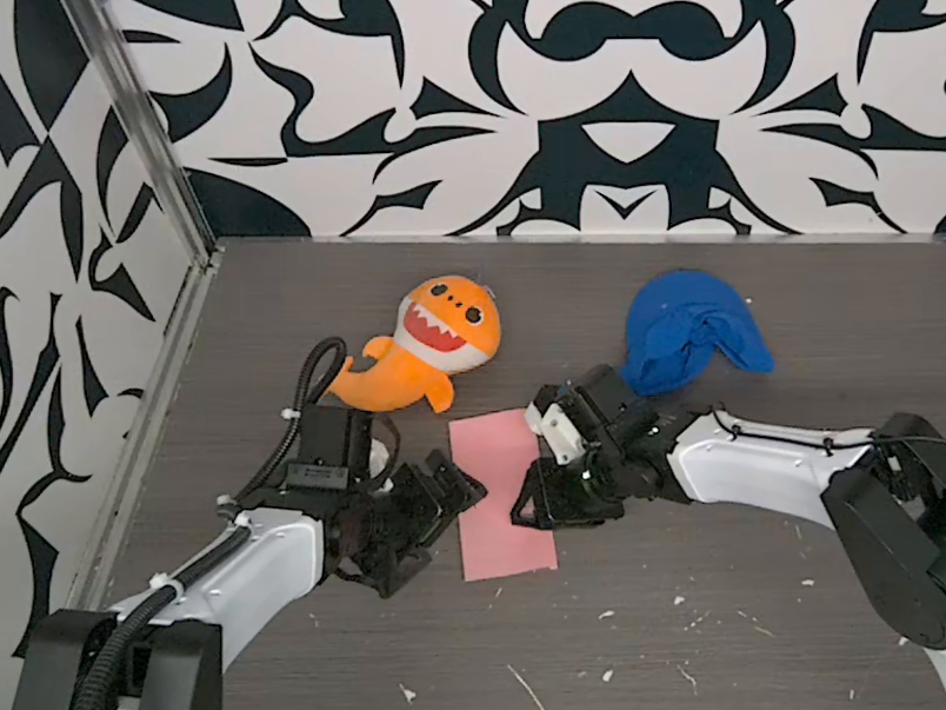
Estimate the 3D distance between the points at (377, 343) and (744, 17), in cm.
57.9
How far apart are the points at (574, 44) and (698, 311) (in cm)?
35.1
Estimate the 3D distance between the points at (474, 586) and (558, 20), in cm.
64.2
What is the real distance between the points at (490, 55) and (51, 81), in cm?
48.1
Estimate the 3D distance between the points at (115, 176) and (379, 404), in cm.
42.8
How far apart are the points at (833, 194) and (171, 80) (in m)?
0.871
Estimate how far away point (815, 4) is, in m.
1.025
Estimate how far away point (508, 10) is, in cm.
103.1
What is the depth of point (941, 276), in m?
1.250
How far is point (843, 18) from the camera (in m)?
1.036
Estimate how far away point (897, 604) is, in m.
0.575
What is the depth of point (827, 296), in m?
1.231
